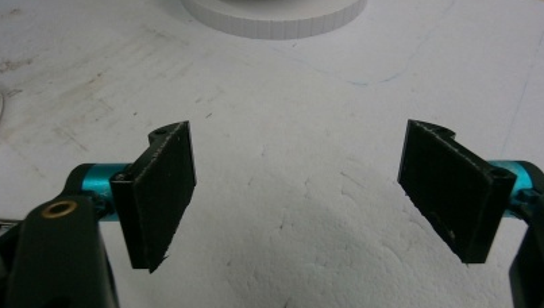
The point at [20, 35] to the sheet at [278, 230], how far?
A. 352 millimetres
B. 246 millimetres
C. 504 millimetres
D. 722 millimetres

B.

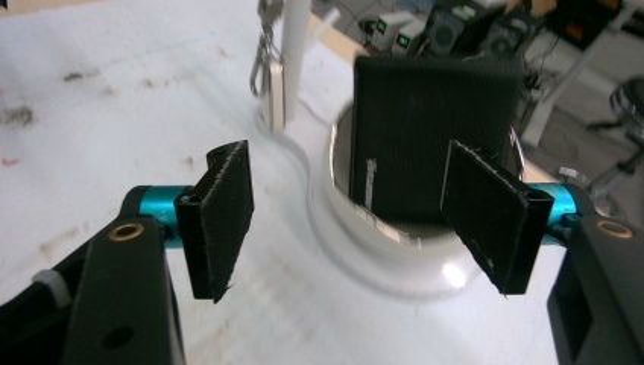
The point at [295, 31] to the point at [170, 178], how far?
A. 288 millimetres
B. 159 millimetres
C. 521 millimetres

B.

